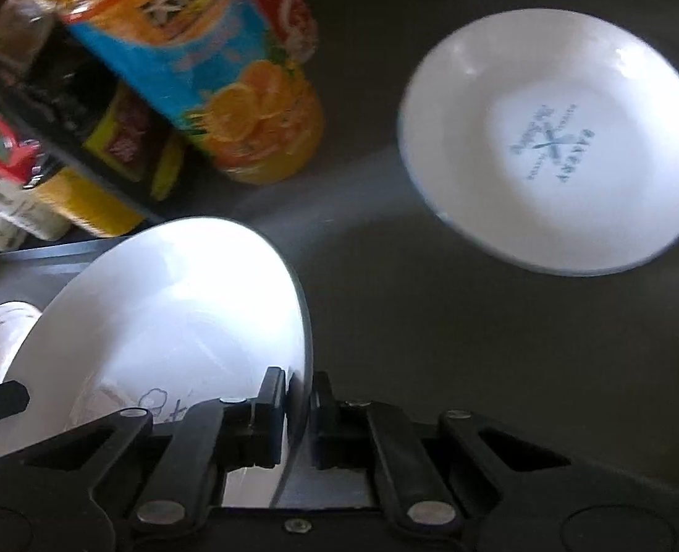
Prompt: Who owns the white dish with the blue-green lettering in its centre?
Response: The photo can't tell me who owns it.

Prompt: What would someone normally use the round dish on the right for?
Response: Serving food

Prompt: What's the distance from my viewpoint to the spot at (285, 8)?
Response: About 28.7 centimetres

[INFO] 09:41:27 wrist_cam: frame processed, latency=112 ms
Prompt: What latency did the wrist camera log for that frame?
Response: 112 ms

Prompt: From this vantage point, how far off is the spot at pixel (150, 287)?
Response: About 20.5 centimetres

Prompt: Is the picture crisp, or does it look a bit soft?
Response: A bit soft and blurry

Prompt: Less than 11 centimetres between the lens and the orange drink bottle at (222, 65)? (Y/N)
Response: N

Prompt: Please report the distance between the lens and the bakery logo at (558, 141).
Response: About 24.0 centimetres

